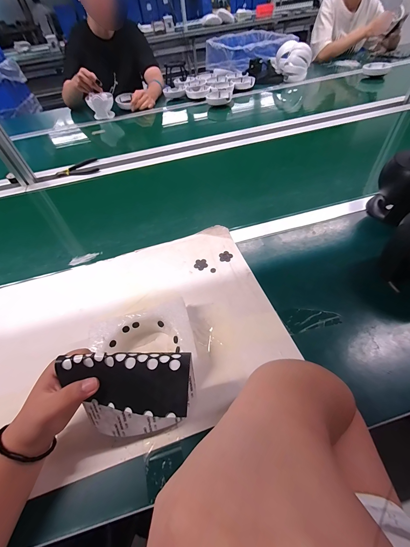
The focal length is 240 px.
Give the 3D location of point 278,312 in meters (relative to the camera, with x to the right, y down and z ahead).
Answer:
(0.119, 0.063, 0.381)

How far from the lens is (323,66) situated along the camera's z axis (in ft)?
4.662

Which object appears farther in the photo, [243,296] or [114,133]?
[114,133]

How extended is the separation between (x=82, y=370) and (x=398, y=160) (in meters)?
0.625

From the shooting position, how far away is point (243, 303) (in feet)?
1.305

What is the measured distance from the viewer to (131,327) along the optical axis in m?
0.355

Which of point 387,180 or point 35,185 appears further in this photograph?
point 35,185

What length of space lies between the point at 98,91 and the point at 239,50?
0.898 meters

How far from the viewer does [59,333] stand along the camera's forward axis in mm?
405

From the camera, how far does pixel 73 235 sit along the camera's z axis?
91.2cm

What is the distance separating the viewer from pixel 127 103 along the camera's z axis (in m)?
1.155

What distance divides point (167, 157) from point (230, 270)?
22.30 inches

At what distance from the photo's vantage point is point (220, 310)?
15.41 inches

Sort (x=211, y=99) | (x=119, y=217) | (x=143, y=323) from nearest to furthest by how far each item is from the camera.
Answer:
(x=143, y=323) < (x=119, y=217) < (x=211, y=99)

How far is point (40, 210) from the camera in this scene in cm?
80.0

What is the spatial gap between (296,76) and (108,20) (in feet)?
3.377

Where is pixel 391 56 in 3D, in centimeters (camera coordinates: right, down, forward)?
(113.4, -131.4, 143.8)

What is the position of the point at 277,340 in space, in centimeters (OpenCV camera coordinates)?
(10.7, 10.0, 35.1)

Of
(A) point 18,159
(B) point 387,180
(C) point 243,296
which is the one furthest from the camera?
(A) point 18,159

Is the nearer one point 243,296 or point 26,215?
point 243,296

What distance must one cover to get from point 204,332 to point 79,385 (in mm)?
184

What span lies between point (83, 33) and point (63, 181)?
103.3 cm

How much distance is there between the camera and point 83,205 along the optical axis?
0.854 meters
